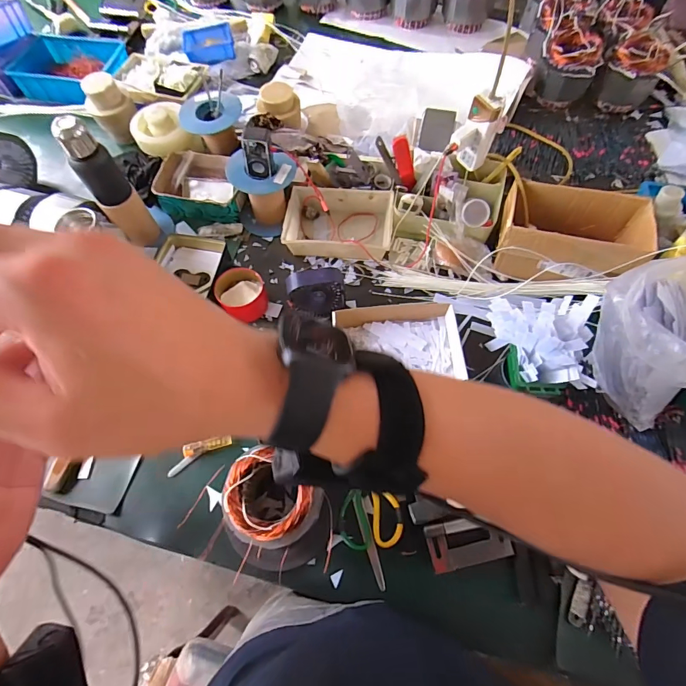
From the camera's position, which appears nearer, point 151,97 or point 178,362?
point 178,362

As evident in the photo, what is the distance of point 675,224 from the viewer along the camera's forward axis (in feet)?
2.839

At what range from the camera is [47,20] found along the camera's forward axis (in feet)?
4.580

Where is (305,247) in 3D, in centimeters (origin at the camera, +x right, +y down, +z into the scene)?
(-8.8, -22.5, 94.7)

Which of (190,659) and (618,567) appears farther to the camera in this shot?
(190,659)

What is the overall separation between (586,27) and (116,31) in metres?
1.455

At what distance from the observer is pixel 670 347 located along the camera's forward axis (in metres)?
0.622

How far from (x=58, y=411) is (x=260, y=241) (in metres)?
0.906

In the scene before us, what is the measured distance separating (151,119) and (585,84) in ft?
3.739

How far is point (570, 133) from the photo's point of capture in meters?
1.122

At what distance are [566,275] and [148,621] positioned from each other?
5.225 ft

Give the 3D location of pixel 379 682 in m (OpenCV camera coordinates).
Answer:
(0.027, 0.249, 0.296)

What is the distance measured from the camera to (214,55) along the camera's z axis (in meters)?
1.221

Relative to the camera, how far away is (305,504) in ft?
1.919

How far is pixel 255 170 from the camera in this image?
889mm

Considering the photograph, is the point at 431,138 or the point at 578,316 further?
the point at 431,138

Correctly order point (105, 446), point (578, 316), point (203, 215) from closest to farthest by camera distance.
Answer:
point (105, 446)
point (578, 316)
point (203, 215)

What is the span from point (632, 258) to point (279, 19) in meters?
1.434

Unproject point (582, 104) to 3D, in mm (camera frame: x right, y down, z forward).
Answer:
(703, -700, 1183)

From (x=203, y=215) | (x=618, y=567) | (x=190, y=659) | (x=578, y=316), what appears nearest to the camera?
(x=618, y=567)

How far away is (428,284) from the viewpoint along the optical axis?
905 millimetres

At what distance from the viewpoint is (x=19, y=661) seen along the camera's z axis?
244mm

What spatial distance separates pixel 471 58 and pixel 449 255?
65.7 cm
